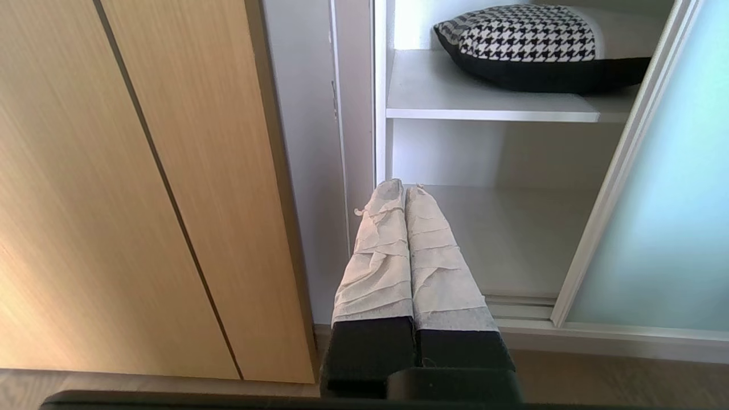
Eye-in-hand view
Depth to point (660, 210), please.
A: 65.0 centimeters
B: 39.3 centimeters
A
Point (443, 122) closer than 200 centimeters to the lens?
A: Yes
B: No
A
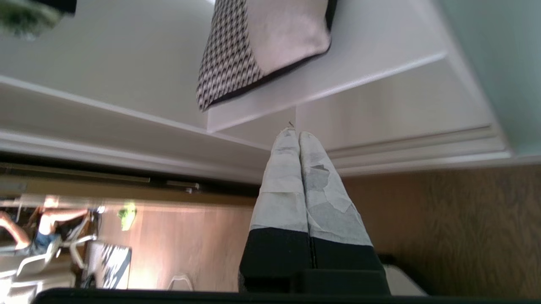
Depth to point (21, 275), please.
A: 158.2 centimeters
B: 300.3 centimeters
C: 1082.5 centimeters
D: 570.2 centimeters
B
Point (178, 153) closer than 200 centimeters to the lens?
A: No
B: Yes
B
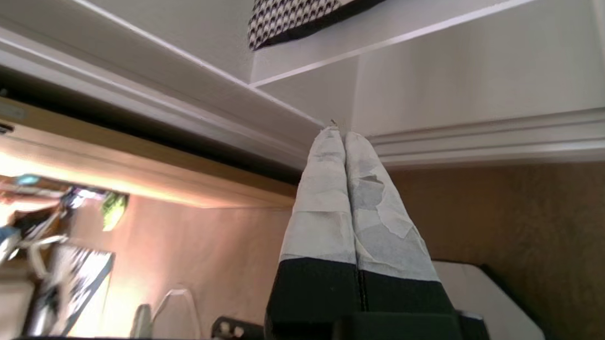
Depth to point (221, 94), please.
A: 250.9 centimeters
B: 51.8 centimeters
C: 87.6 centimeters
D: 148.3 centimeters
C
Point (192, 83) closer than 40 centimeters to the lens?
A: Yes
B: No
B
